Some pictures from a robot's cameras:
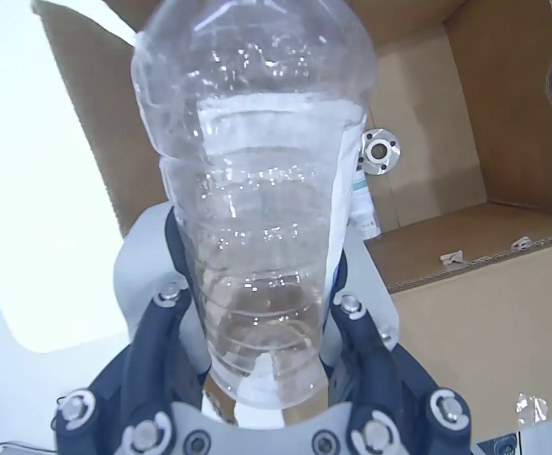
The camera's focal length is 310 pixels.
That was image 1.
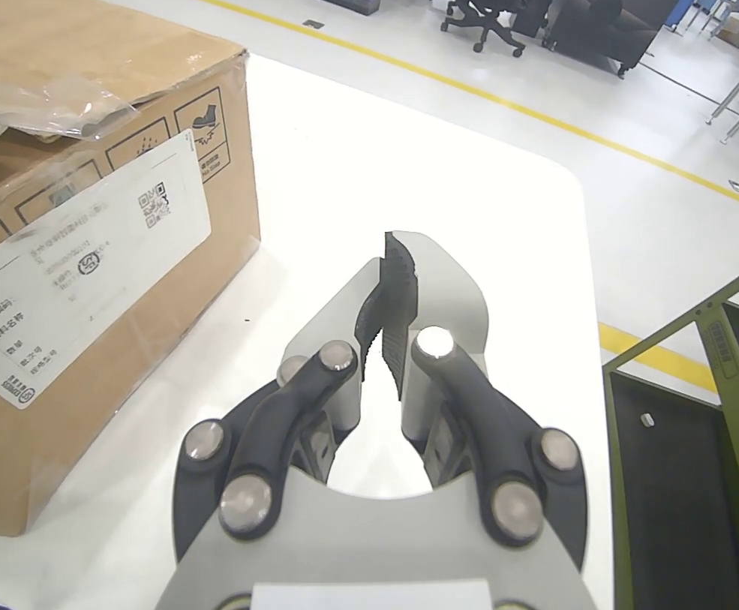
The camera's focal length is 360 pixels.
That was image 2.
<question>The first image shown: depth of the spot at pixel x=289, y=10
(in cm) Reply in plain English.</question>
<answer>The depth is 7.3 cm.</answer>
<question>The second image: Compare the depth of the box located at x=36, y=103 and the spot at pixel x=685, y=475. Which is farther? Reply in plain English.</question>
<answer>The spot at pixel x=685, y=475, by depth.</answer>
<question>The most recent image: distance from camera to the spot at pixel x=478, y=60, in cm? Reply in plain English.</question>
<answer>Estimated at 238.6 cm.</answer>
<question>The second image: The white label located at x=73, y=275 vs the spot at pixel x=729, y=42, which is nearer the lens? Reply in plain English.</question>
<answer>The white label located at x=73, y=275 sits closer.</answer>
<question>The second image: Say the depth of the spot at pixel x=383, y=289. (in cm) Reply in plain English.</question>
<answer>Its depth is about 12.0 cm.</answer>
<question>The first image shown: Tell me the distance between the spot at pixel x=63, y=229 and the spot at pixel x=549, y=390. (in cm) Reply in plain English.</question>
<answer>My estimate is 55.9 cm.</answer>
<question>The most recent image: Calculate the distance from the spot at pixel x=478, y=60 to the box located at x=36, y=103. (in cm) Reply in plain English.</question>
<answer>295.9 cm</answer>
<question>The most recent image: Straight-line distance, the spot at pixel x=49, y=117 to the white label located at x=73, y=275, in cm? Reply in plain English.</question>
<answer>The distance is about 6.9 cm.</answer>
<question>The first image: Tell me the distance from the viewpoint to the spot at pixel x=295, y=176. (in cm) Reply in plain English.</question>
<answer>Depth: 8.8 cm.</answer>
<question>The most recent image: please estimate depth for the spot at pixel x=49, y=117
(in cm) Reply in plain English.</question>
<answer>Its depth is about 13.0 cm.</answer>
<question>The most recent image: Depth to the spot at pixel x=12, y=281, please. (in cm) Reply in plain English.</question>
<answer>Looks like 13.9 cm.</answer>
